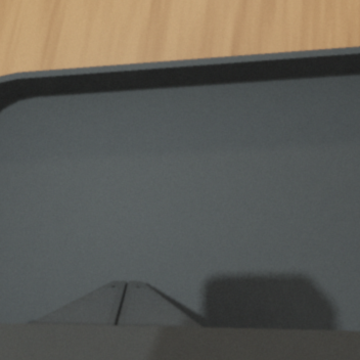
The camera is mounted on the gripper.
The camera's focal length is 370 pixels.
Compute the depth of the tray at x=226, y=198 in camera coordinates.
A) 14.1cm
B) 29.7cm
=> A)
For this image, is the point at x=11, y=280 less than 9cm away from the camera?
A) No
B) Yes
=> A)
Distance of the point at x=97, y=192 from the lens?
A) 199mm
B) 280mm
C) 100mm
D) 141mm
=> D)
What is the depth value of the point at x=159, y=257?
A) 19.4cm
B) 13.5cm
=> B)
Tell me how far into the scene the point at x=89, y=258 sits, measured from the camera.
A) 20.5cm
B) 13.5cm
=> B)
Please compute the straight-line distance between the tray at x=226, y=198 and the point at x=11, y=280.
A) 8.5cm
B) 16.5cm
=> A)
